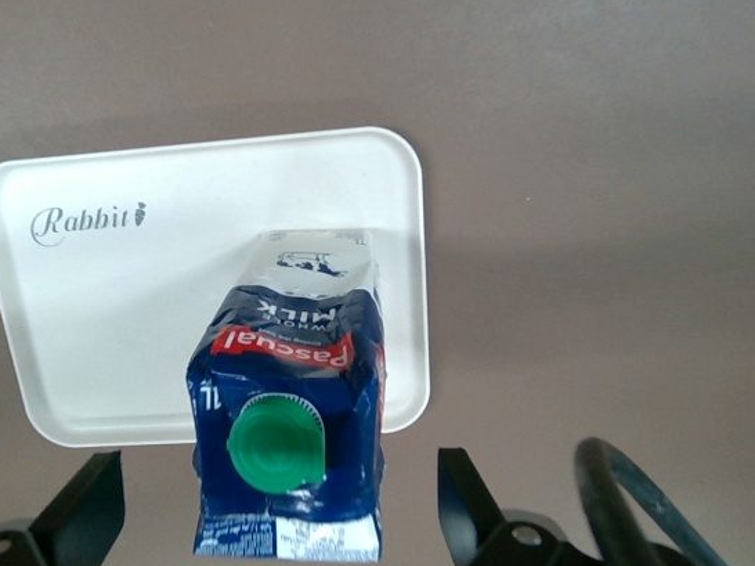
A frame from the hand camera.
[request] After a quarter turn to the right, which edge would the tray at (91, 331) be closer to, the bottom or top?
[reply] top
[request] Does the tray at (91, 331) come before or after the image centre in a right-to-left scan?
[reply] after
